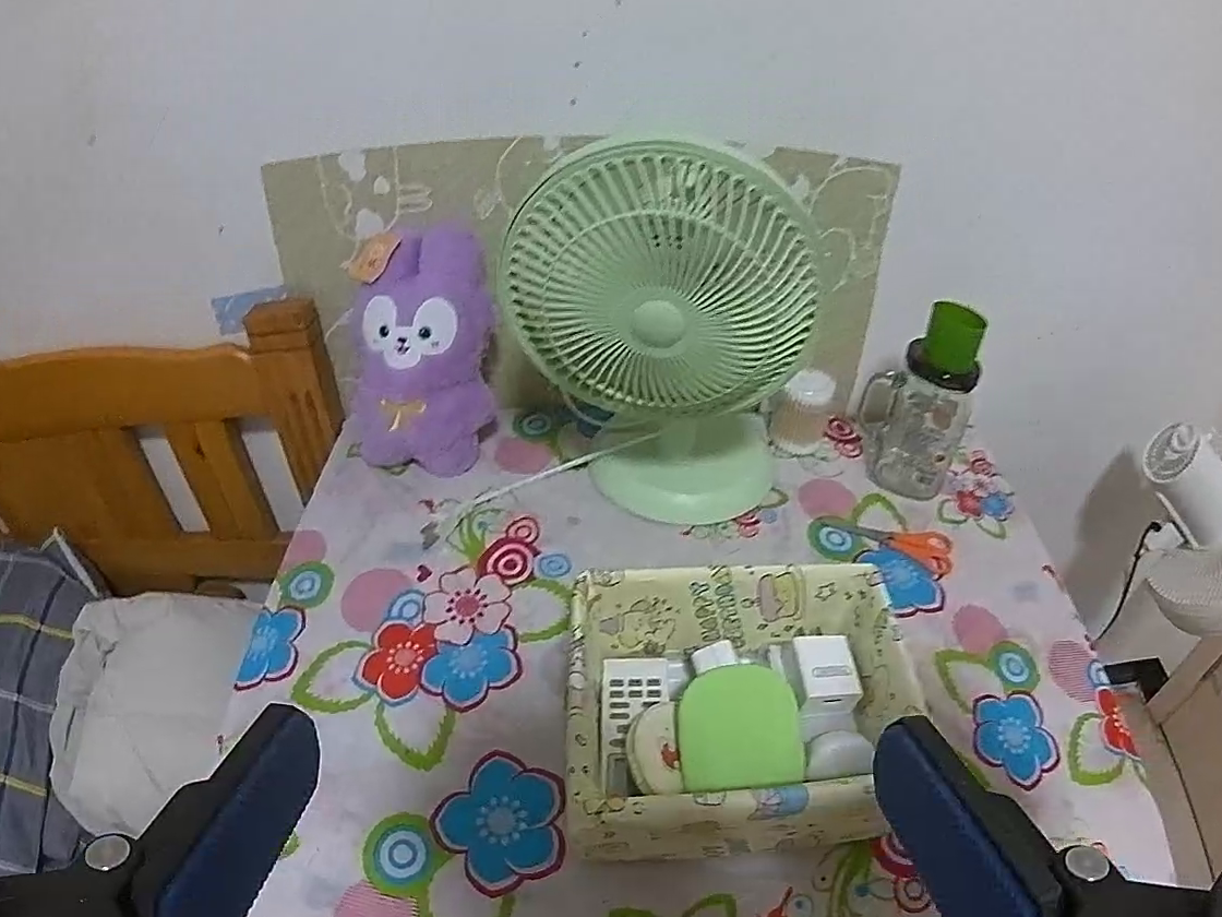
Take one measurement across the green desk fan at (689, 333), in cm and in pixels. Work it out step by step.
True size: about 21.5 cm
Endpoints: (499, 286), (803, 362)
Apparent size = sqrt((803 - 499)^2 + (362 - 286)^2) = 313 px
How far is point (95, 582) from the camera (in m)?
0.793
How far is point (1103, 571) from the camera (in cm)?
89.9
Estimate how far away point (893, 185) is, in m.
0.530
